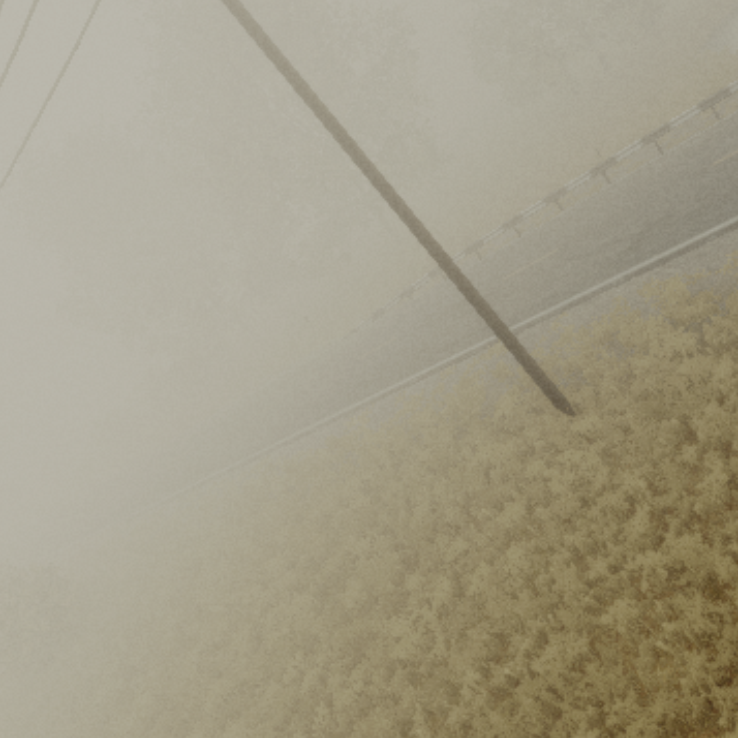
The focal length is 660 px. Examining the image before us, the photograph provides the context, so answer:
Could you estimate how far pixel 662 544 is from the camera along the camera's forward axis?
29.2 ft

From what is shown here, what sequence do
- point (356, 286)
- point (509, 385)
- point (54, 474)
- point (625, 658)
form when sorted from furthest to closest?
point (54, 474)
point (356, 286)
point (509, 385)
point (625, 658)

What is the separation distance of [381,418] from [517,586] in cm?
1053

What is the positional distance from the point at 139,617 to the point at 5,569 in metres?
12.0

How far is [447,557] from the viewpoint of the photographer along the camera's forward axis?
12.3 metres

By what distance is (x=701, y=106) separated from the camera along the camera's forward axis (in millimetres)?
19404

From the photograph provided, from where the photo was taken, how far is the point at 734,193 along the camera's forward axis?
49.2ft

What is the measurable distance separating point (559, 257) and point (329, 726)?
14155 mm

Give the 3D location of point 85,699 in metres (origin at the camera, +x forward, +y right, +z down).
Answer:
(19.94, -7.67, 9.13)

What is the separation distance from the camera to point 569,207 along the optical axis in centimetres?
2373

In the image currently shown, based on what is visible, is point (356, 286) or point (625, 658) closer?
point (625, 658)

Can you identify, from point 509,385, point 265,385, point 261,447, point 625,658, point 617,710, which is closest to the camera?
point 617,710

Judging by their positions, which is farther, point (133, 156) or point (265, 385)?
point (133, 156)

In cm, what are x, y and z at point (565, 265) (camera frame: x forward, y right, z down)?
(1900, 590, -310)

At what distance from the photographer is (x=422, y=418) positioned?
17.7 m

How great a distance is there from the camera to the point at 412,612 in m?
12.3

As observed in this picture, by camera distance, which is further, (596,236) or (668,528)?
(596,236)

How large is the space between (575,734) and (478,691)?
202 centimetres

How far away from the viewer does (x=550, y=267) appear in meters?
19.7
